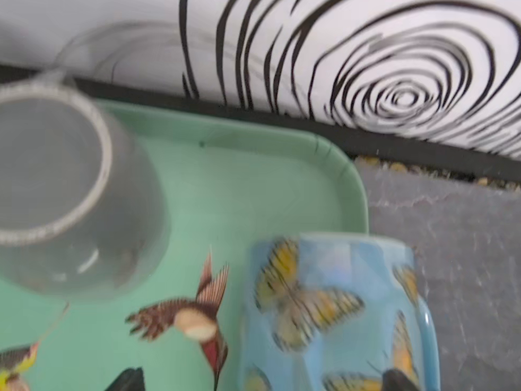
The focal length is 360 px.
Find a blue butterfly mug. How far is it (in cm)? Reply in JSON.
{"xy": [335, 312], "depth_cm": 14.0}
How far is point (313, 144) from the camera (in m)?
0.242
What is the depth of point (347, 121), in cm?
29.0
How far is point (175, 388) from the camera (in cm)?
19.5
